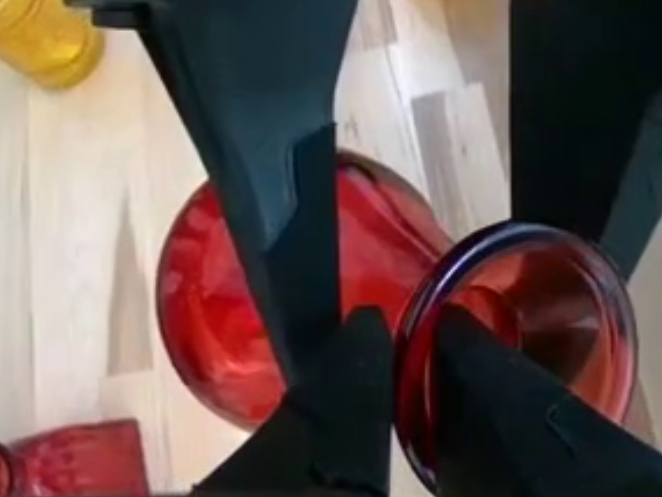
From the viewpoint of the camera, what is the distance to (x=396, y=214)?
0.444ft

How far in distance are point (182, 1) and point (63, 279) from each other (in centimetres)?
44.1

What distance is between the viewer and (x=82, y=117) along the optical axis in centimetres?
51.4

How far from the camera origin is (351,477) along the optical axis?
0.06 m

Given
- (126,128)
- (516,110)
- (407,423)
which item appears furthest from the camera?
(126,128)

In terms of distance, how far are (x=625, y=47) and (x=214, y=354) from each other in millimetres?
92

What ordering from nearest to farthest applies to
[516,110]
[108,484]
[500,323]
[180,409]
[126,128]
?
[500,323] < [516,110] < [108,484] < [180,409] < [126,128]

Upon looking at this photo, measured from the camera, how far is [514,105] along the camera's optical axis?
14.4 cm

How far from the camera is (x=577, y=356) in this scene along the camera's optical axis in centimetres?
11.7

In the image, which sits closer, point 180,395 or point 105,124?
point 180,395

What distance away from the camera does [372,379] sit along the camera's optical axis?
0.08 metres

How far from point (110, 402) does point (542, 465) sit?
431mm

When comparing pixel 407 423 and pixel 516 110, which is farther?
pixel 516 110

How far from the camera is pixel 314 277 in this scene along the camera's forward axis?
106 mm

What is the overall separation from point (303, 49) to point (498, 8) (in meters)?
0.40

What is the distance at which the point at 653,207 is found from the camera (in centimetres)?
12.1

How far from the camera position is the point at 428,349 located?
9.3 centimetres

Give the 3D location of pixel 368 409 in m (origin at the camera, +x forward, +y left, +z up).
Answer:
(0.073, -0.004, -0.015)

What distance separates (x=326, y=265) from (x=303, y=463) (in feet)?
0.15

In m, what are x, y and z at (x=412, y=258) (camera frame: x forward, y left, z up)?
(0.132, -0.014, -0.002)

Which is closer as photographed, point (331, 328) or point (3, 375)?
point (331, 328)

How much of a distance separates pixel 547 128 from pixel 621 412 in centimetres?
5.1

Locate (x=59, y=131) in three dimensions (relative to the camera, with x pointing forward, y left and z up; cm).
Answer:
(51.6, 18.7, 8.1)
